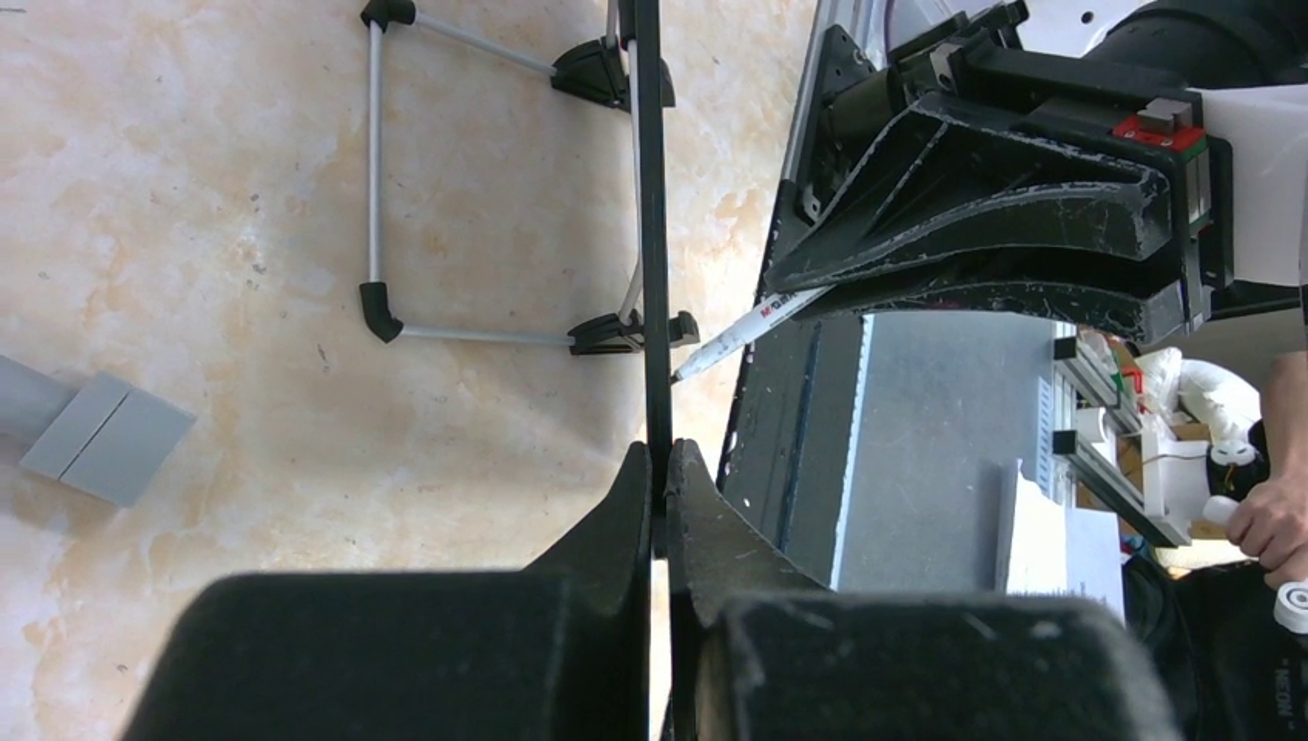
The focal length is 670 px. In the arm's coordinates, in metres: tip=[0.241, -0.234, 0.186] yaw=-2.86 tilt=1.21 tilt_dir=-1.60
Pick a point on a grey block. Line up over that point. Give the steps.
Grey block: at (111, 471)
Going straight down, the gripper lands at: (404, 489)
Error right in the picture ≈ -0.097 m
Error up in the picture ≈ 0.000 m
Picture right, in the arm's axes = (cos(yaw), sin(yaw)) = (cos(-2.86), sin(-2.86)) = (-0.961, -0.278)
Picture up, in the arm's axes = (-sin(yaw), cos(yaw)) = (0.278, -0.961)
Move = error right × picture right + error up × picture up = -0.097 × (-0.961, -0.278) + 0.000 × (0.278, -0.961) = (0.093, 0.027) m
Goal = tip + move = (0.241, -0.234) + (0.093, 0.027) = (0.334, -0.207) m
Distance to move = √(0.093² + 0.027²) = 0.097 m
Already lined up (within 0.02 m)? 0.097 ≥ 0.02, so no
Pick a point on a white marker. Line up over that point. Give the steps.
White marker: at (778, 307)
Going straight down, the gripper lands at: (404, 489)
Error right in the picture ≈ 0.086 m
Error up in the picture ≈ 0.065 m
Picture right, in the arm's axes = (cos(yaw), sin(yaw)) = (cos(-2.86), sin(-2.86)) = (-0.961, -0.278)
Picture up, in the arm's axes = (-sin(yaw), cos(yaw)) = (0.278, -0.961)
Move = error right × picture right + error up × picture up = 0.086 × (-0.961, -0.278) + 0.065 × (0.278, -0.961) = (-0.065, -0.086) m
Goal = tip + move = (0.241, -0.234) + (-0.065, -0.086) = (0.176, -0.320) m
Distance to move = √((-0.065)² + (-0.086)²) = 0.108 m
Already lined up (within 0.02 m)? 0.108 ≥ 0.02, so no
